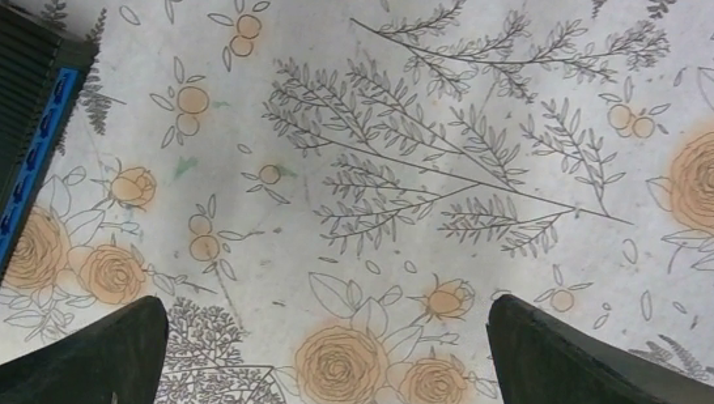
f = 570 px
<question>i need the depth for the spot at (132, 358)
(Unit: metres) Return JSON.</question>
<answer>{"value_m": 0.12}</answer>
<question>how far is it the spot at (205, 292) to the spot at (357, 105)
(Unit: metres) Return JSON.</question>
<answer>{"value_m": 0.10}</answer>
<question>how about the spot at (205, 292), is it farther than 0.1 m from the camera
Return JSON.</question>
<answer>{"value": true}</answer>
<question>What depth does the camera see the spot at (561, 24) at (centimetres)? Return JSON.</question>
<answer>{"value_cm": 23}</answer>
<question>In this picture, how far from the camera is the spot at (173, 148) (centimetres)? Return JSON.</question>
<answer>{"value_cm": 23}</answer>
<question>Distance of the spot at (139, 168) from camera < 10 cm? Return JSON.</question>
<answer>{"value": false}</answer>
